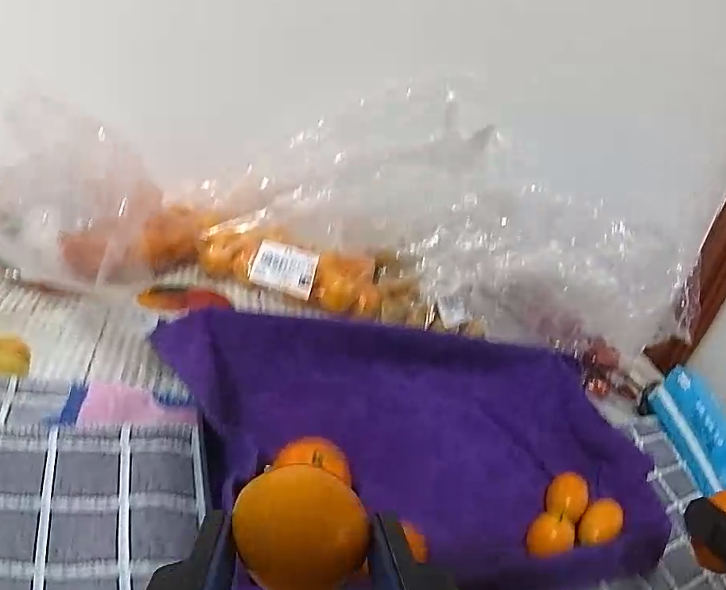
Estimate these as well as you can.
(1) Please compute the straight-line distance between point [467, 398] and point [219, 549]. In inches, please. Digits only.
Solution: 12.5
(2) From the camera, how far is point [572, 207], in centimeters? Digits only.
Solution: 40.0
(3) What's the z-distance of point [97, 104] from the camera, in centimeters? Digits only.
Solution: 39.7
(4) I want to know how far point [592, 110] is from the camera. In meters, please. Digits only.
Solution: 0.517
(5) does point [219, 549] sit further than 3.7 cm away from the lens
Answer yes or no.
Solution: Yes.
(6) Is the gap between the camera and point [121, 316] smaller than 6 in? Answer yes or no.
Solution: No.
